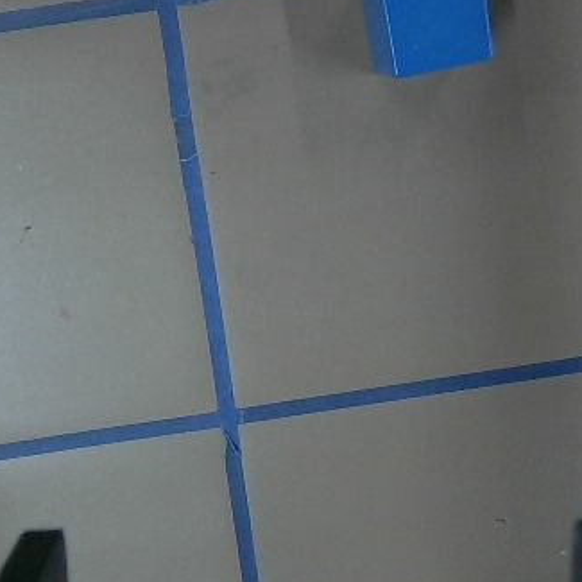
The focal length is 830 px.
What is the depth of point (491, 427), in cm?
50.5
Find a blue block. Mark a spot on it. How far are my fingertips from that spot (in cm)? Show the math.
Where the fingertips would meet: pixel (314, 545), depth ≈ 16.0 cm
Blue block: pixel (425, 11), depth ≈ 39.9 cm
Ahead = object depth − fingertip depth = 39.9 − 16.0 = 23.9 cm
Right of the fingertips ≈ 7.1 cm
Down from the fingertips ≈ -17.1 cm
Distance = √(ahead² + right² + down²) = √(23.9² + 7.1² + (-17.1)²) = 30.2 cm
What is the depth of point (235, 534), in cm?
51.3
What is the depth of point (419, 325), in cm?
48.6
